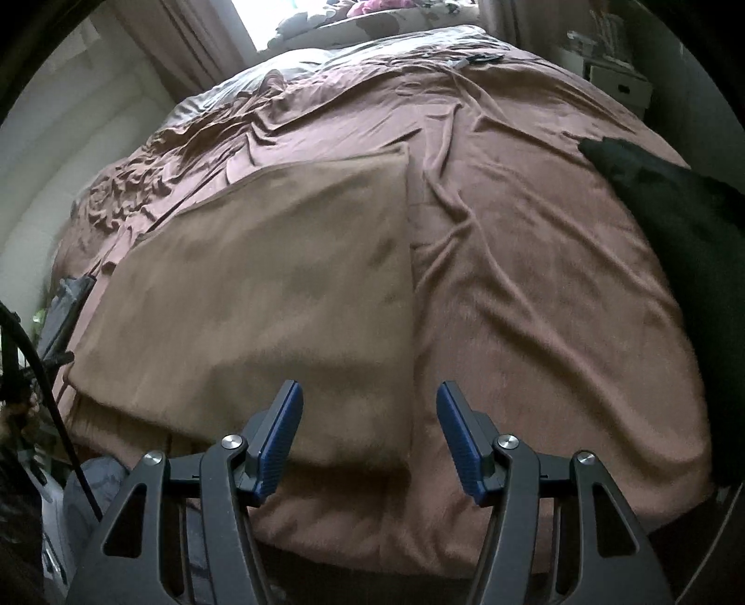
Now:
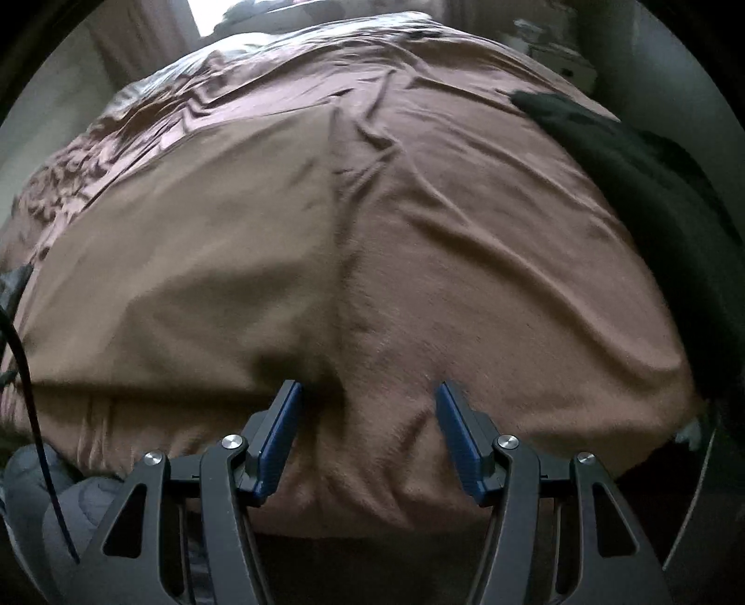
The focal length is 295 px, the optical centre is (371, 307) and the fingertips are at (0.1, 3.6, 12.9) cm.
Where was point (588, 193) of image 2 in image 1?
[648, 269]
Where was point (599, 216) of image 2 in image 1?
[656, 298]
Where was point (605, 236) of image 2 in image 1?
[658, 321]
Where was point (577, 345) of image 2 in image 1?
[608, 441]
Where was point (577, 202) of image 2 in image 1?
[637, 284]
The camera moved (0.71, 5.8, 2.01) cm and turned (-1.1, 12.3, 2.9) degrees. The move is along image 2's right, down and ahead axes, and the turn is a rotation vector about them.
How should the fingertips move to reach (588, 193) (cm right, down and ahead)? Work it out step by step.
Match in image 1: (648, 269)
Lens distortion: too large to triangulate
Depth by eye: about 19.3 cm
Right of the camera: about 19.3 cm
Down from the camera: about -10.1 cm
Offset = (right, down, depth) - fingertips = (19.3, -10.1, 19.3) - (0.1, 3.6, 12.9) = (19.2, -13.7, 6.4) cm
Is that point where the fingertips would close? no
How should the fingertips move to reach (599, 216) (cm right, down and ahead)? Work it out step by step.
Match in image 1: (656, 298)
Lens distortion: too large to triangulate
Depth by eye: about 18.2 cm
Right of the camera: about 19.1 cm
Down from the camera: about -7.6 cm
Offset = (right, down, depth) - fingertips = (19.1, -7.6, 18.2) - (0.1, 3.6, 12.9) = (19.0, -11.2, 5.3) cm
Is that point where the fingertips would close? no
